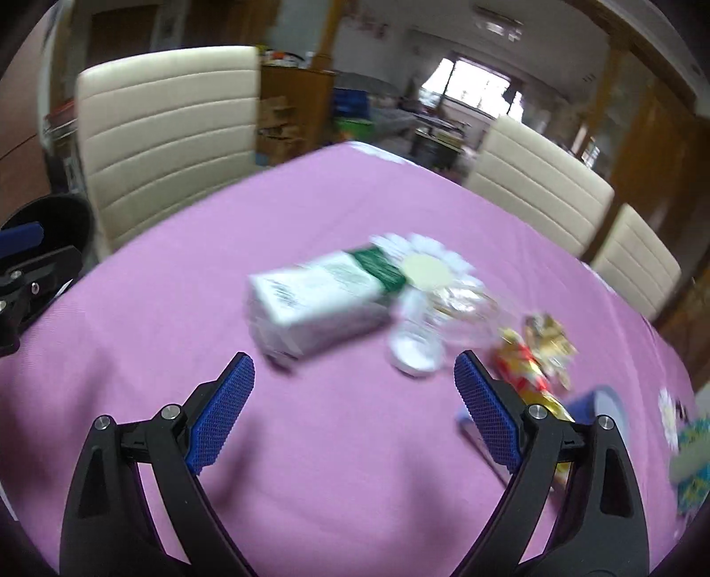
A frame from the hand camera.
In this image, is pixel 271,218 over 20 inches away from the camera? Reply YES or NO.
NO
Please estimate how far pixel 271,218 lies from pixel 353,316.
162 millimeters
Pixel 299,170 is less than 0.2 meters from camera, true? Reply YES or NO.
NO
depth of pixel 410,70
4134 millimeters
